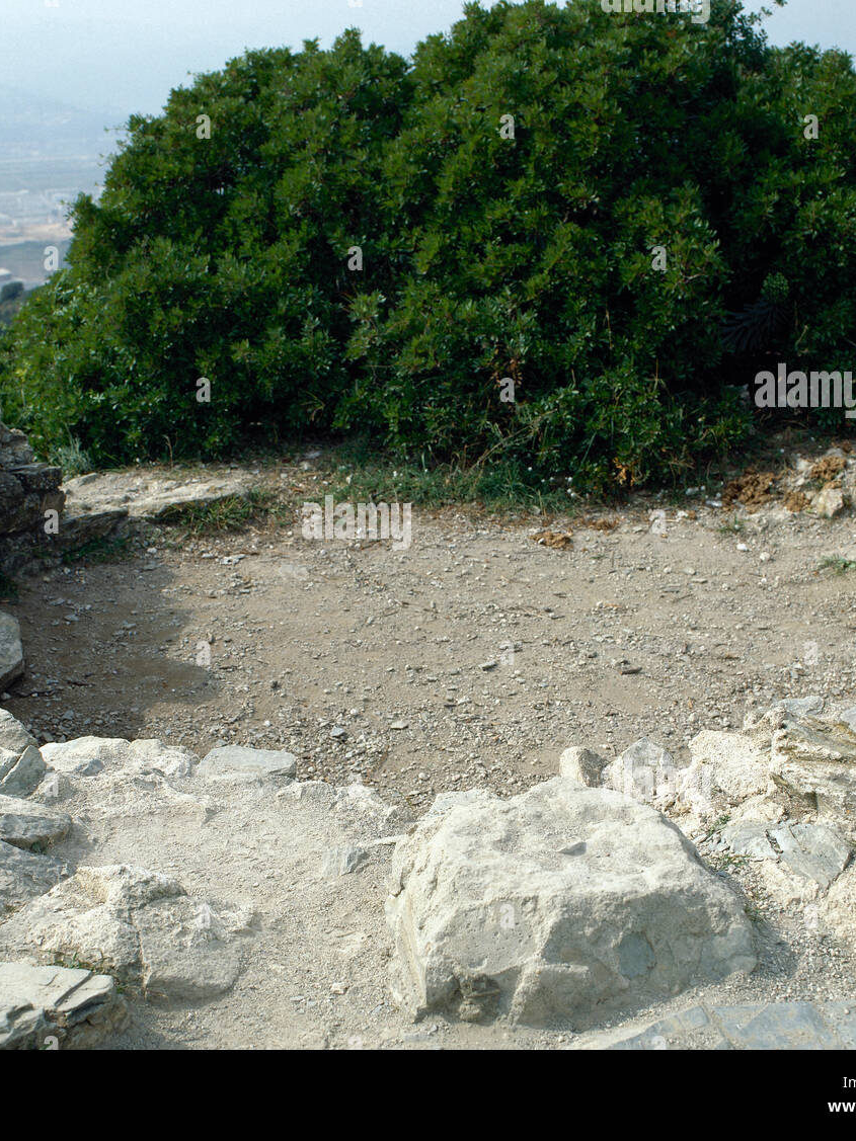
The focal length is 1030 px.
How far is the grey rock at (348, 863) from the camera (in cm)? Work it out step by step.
Endpoints: (322, 865), (368, 853)
True size ≈ 16.8 cm
Size in pixels = √((368 - 322)² + (865 - 853)²) = 48 px
Depth = focal length · true size / size in pixels = 1030 · 16.8 / 48 = 360.5 cm
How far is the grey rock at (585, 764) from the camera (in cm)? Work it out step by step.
Endpoints: (560, 756), (602, 772)
True size ≈ 20.3 cm
Size in pixels = √((602 - 560)² + (772 - 756)²) = 45 px
Depth = focal length · true size / size in pixels = 1030 · 20.3 / 45 = 464.6 cm
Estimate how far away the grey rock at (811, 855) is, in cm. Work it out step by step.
Endpoints: (779, 851), (852, 852)
True size ≈ 23.6 cm
Size in pixels = √((852 - 779)² + (852 - 851)²) = 73 px
Depth = focal length · true size / size in pixels = 1030 · 23.6 / 73 = 333.0 cm
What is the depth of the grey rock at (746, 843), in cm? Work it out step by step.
Endpoints: (720, 843), (771, 844)
True size ≈ 17.4 cm
Size in pixels = √((771 - 720)² + (844 - 843)²) = 51 px
Depth = focal length · true size / size in pixels = 1030 · 17.4 / 51 = 351.4 cm
